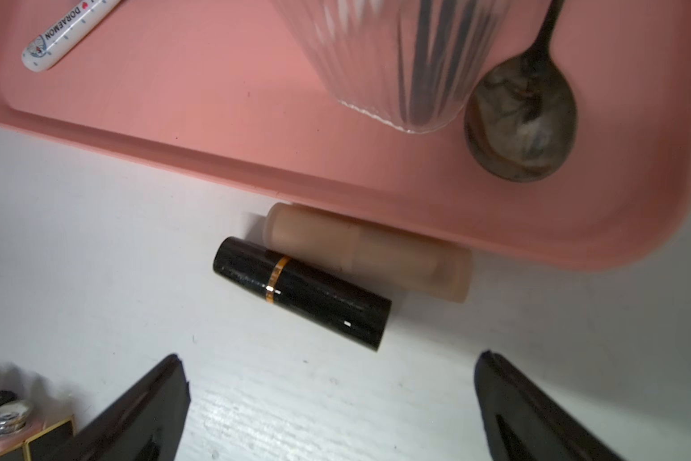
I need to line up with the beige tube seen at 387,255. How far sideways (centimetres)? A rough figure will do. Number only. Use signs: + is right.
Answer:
2
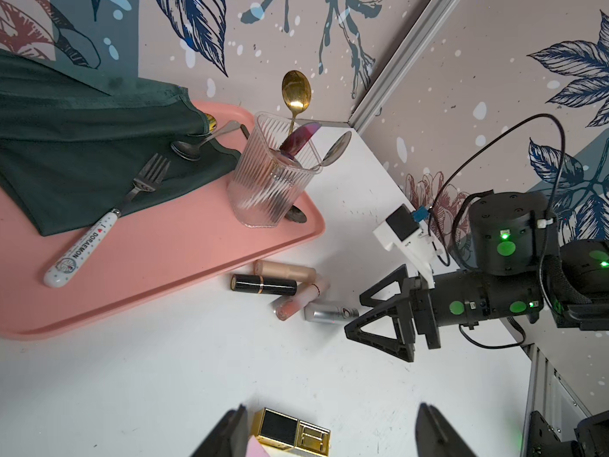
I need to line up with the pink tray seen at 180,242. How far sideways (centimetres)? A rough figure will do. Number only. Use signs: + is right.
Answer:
-17
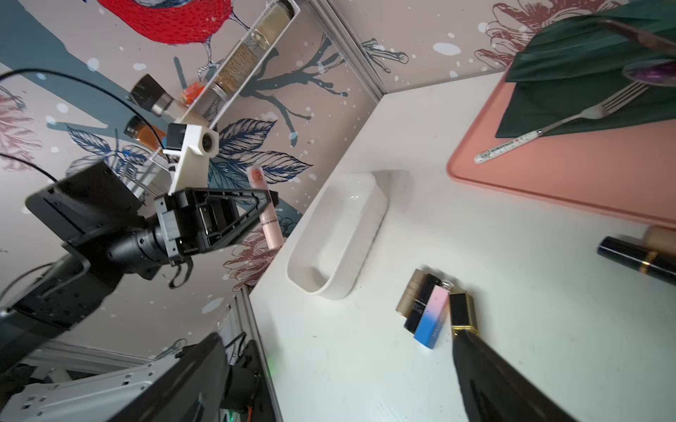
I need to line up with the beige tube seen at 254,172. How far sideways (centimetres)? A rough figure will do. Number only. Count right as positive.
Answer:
-10
